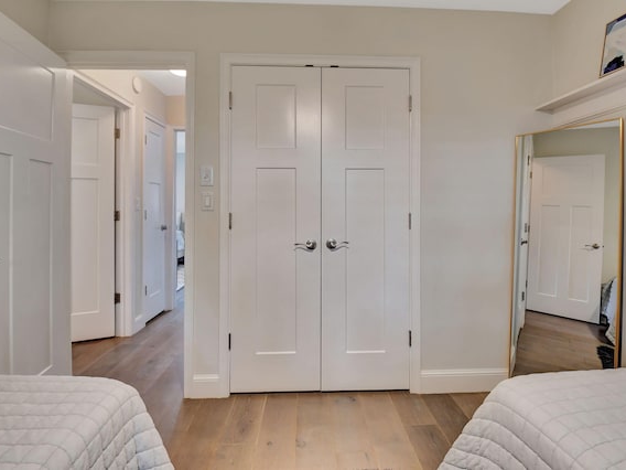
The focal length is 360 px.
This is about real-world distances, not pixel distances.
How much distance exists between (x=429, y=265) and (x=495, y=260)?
0.44m

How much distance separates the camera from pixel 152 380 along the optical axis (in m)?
2.45

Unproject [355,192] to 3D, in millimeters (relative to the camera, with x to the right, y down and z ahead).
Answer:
(270, -267, 2232)

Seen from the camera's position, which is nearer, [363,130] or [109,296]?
[363,130]

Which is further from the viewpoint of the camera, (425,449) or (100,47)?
(100,47)

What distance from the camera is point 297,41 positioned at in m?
2.20

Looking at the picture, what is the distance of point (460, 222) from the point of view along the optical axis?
7.40 feet

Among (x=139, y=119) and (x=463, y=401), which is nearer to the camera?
(x=463, y=401)

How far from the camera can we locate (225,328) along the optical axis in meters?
2.21

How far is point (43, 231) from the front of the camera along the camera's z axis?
6.37 ft

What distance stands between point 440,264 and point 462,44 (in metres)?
1.40

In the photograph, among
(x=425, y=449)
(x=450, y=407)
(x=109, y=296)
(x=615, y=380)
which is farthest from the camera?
(x=109, y=296)

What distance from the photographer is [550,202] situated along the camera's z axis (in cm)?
202

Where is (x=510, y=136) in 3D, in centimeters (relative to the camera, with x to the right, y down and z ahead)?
(128, -64, 226)

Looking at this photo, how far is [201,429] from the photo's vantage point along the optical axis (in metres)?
1.87

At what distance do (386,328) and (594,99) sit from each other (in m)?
1.76

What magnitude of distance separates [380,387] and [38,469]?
6.19 feet

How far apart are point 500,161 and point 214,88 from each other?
1.86 m

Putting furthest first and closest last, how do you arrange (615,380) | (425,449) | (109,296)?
(109,296) > (425,449) > (615,380)

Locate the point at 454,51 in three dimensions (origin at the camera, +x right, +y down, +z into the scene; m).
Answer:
(0.90, -1.17, 2.23)

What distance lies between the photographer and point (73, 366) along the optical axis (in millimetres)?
2691

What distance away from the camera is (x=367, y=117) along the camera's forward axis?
2.22 metres

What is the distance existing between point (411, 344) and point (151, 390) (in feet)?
5.55
